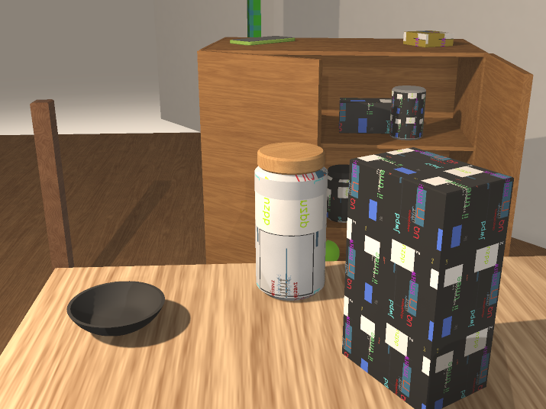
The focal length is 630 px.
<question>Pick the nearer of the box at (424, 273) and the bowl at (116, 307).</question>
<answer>the box</answer>
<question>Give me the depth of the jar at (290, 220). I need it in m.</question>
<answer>roughly 0.570 meters</answer>
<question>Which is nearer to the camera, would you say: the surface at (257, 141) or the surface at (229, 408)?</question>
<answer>the surface at (229, 408)</answer>
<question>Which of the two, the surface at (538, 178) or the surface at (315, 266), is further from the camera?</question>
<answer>the surface at (538, 178)</answer>
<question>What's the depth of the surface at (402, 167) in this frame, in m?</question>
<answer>roughly 0.440 meters</answer>
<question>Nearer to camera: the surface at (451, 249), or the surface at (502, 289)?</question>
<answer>the surface at (451, 249)</answer>
